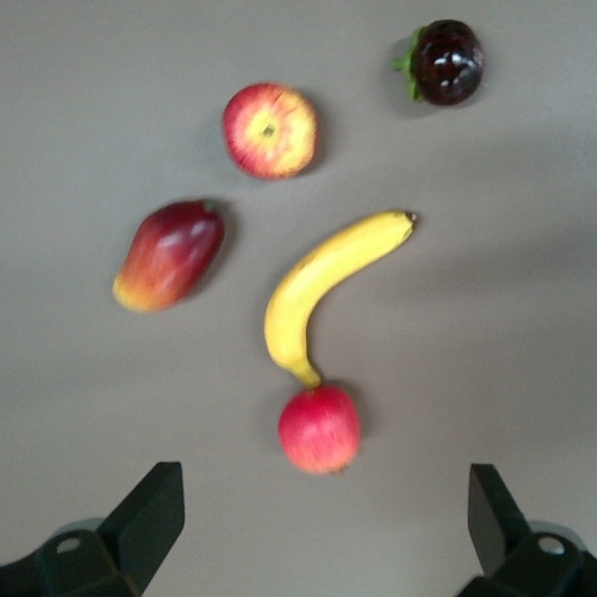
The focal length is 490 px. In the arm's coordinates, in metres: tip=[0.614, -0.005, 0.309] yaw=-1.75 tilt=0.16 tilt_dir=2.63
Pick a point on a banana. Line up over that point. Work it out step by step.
Banana: at (321, 284)
Going straight down, the gripper lands at: (362, 294)
Error right in the image ≈ -0.034 m
Error up in the image ≈ 0.017 m
Image right, in the arm's axes = (cos(yaw), sin(yaw)) = (cos(-1.75), sin(-1.75)) = (-0.178, -0.984)
Image up, in the arm's axes = (-sin(yaw), cos(yaw)) = (0.984, -0.178)
Move = error right × image right + error up × image up = -0.034 × (-0.178, -0.984) + 0.017 × (0.984, -0.178) = (0.023, 0.030) m
Goal = tip + move = (0.614, -0.005) + (0.023, 0.030) = (0.637, 0.025) m
Distance to move = √(0.023² + 0.030²) = 0.038 m
Lined up to begin with (within 0.02 m)? 0.038 ≥ 0.02, so no
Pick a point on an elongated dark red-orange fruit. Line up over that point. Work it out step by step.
Elongated dark red-orange fruit: at (168, 255)
Going straight down, the gripper lands at: (362, 294)
Error right in the image ≈ -0.161 m
Error up in the image ≈ 0.047 m
Image right, in the arm's axes = (cos(yaw), sin(yaw)) = (cos(-1.75), sin(-1.75)) = (-0.178, -0.984)
Image up, in the arm's axes = (-sin(yaw), cos(yaw)) = (0.984, -0.178)
Move = error right × image right + error up × image up = -0.161 × (-0.178, -0.984) + 0.047 × (0.984, -0.178) = (0.075, 0.150) m
Goal = tip + move = (0.614, -0.005) + (0.075, 0.150) = (0.689, 0.145) m
Distance to move = √(0.075² + 0.150²) = 0.168 m
Lined up to begin with (within 0.02 m)? 0.168 ≥ 0.02, so no
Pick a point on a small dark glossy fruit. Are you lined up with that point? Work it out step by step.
Small dark glossy fruit: at (445, 62)
Going straight down, the gripper lands at: (362, 294)
Error right in the image ≈ 0.068 m
Error up in the image ≈ 0.190 m
Image right, in the arm's axes = (cos(yaw), sin(yaw)) = (cos(-1.75), sin(-1.75)) = (-0.178, -0.984)
Image up, in the arm's axes = (-sin(yaw), cos(yaw)) = (0.984, -0.178)
Move = error right × image right + error up × image up = 0.068 × (-0.178, -0.984) + 0.190 × (0.984, -0.178) = (0.175, -0.101) m
Goal = tip + move = (0.614, -0.005) + (0.175, -0.101) = (0.789, -0.106) m
Distance to move = √(0.175² + (-0.101)²) = 0.202 m
Lined up (within 0.02 m)? 0.202 ≥ 0.02, so no
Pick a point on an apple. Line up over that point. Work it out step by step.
Apple: at (269, 131)
Going straight down, the gripper lands at: (362, 294)
Error right in the image ≈ -0.065 m
Error up in the image ≈ 0.143 m
Image right, in the arm's axes = (cos(yaw), sin(yaw)) = (cos(-1.75), sin(-1.75)) = (-0.178, -0.984)
Image up, in the arm's axes = (-sin(yaw), cos(yaw)) = (0.984, -0.178)
Move = error right × image right + error up × image up = -0.065 × (-0.178, -0.984) + 0.143 × (0.984, -0.178) = (0.152, 0.039) m
Goal = tip + move = (0.614, -0.005) + (0.152, 0.039) = (0.766, 0.034) m
Distance to move = √(0.152² + 0.039²) = 0.157 m
Lined up to begin with (within 0.02 m)? 0.157 ≥ 0.02, so no
